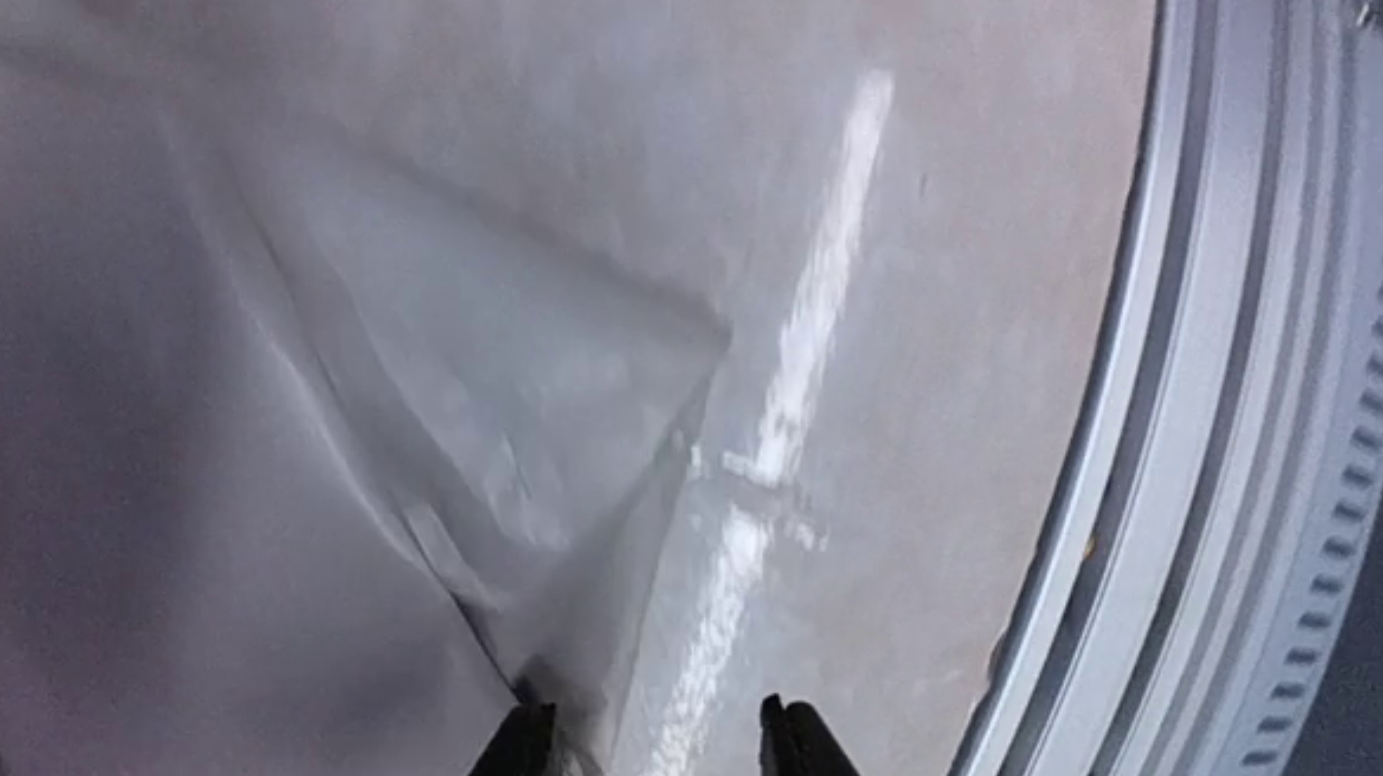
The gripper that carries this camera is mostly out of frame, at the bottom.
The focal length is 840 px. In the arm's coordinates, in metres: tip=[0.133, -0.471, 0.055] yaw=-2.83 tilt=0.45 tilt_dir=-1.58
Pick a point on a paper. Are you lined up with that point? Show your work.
Paper: at (481, 396)
Where the gripper would land: (612, 587)
Offset right in the image ≈ -0.022 m
Offset up in the image ≈ 0.036 m
Image right, in the arm's axes = (cos(yaw), sin(yaw)) = (cos(-2.83), sin(-2.83)) = (-0.952, -0.307)
Image up, in the arm's axes = (-sin(yaw), cos(yaw)) = (0.307, -0.952)
Move = offset right · image right + offset up · image up = -0.022 · (-0.952, -0.307) + 0.036 · (0.307, -0.952) = (0.032, -0.028) m
Target = tip + move = (0.133, -0.471) + (0.032, -0.028) = (0.165, -0.499) m
Distance to move = √(0.032² + (-0.028)²) = 0.043 m
Lined up (within 0.02 m)? 0.043 ≥ 0.02, so no
